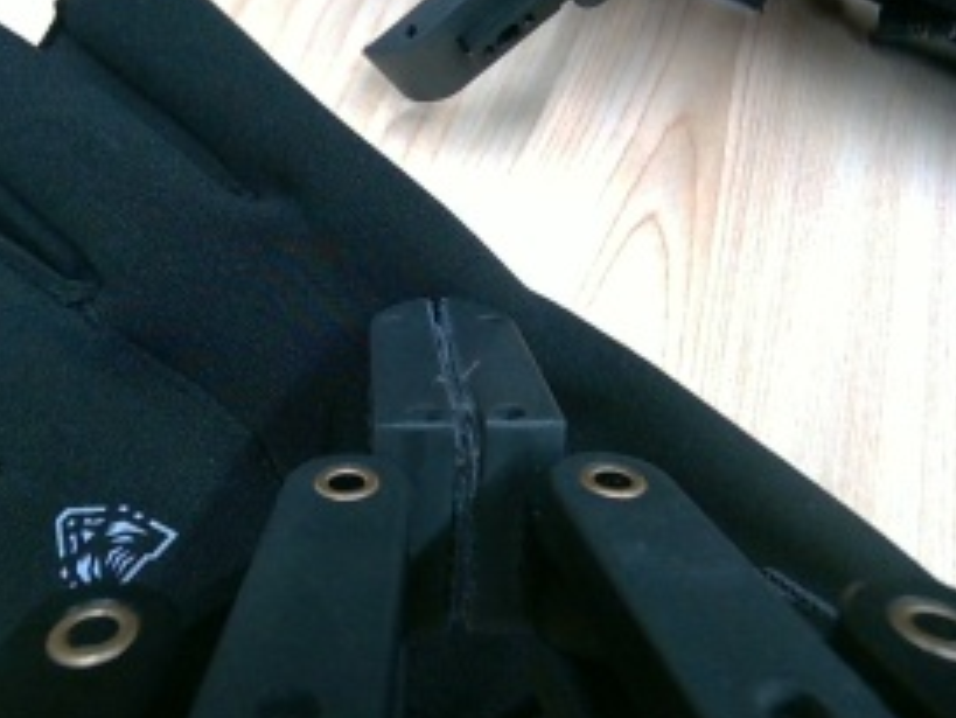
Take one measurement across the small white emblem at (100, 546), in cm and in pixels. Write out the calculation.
Actual span ≈ 1.7 cm
Edge pixels: (57, 546), (173, 546)
Span in the image = 173 − 57 = 116 px
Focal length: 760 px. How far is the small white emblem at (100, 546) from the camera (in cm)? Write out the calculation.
Depth = focal length × actual span ÷ span in the image = 760 × 1.7 ÷ 116 = 11.1 cm
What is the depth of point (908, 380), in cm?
18.9
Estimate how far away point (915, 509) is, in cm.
17.2
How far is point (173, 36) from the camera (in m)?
0.165
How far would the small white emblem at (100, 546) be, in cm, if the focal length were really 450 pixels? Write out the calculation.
Depth = focal length × actual span ÷ span in the image = 450 × 1.7 ÷ 116 = 6.6 cm
